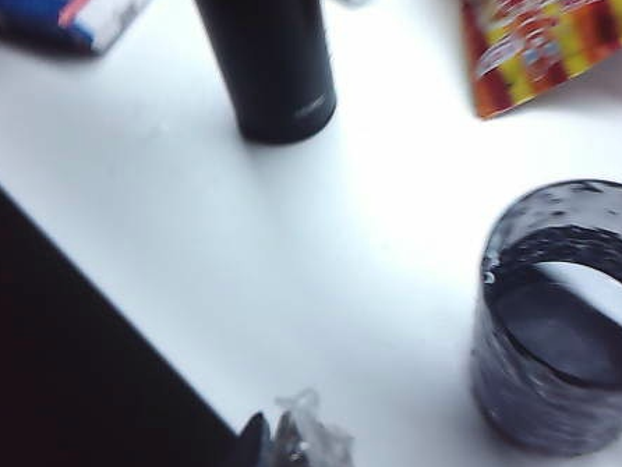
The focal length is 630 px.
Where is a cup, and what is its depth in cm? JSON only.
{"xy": [580, 314], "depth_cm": 29.5}
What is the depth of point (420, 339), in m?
0.305
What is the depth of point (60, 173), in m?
0.391
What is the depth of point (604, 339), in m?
0.288
